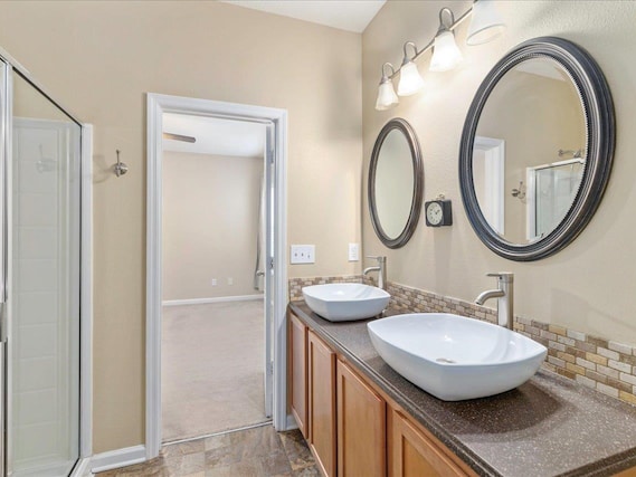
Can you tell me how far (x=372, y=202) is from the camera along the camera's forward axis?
2100mm

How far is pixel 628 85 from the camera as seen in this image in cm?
87

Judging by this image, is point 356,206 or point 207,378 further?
point 207,378

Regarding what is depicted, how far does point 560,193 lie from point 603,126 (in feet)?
0.68

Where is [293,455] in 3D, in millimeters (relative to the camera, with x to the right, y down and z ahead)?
(-146, 1252, 1756)

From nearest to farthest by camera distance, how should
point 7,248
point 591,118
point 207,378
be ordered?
point 591,118
point 7,248
point 207,378

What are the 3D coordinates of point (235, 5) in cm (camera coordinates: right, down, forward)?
(-53, -148, 191)

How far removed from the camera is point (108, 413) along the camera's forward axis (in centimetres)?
164

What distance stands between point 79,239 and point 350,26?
220 cm

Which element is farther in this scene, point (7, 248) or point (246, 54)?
point (246, 54)

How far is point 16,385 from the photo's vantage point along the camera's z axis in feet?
4.26

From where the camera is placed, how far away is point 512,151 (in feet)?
3.91

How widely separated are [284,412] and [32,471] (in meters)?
1.29

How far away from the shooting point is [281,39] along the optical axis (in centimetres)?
202

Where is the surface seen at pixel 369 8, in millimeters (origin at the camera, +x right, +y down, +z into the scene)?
(324, -1477, 1981)

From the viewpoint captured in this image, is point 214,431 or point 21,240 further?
point 214,431

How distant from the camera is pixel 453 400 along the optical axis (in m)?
0.80

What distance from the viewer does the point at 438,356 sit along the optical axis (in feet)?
3.69

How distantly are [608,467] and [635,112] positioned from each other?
864 millimetres

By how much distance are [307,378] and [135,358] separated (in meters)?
1.00

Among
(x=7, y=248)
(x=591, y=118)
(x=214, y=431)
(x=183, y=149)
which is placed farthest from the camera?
(x=183, y=149)

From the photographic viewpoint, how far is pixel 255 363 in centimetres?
298

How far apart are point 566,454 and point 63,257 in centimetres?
211
